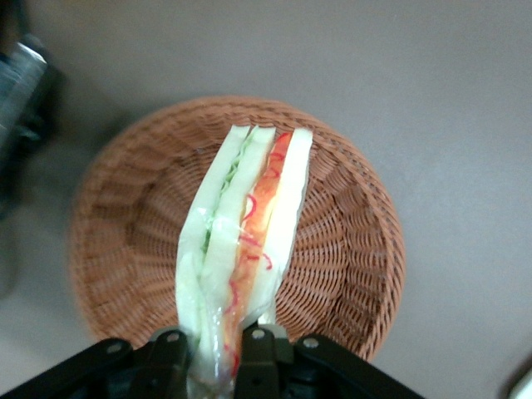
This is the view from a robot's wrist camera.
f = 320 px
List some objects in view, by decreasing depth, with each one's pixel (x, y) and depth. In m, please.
1. brown wicker basket: [343, 282]; 0.313 m
2. black metal device: [28, 82]; 0.254 m

